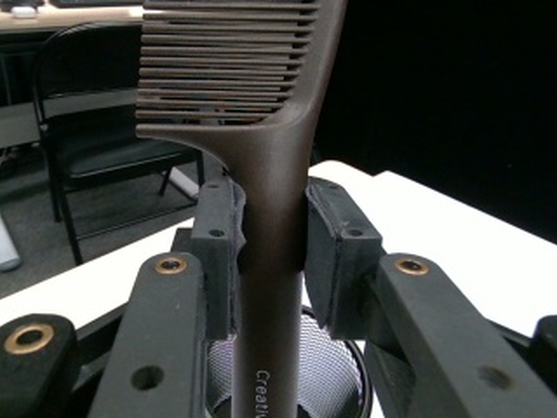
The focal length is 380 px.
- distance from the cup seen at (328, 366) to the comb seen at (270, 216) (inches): 6
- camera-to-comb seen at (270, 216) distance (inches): 4
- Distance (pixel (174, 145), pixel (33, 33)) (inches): 17
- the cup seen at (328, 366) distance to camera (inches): 9
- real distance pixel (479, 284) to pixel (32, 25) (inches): 40
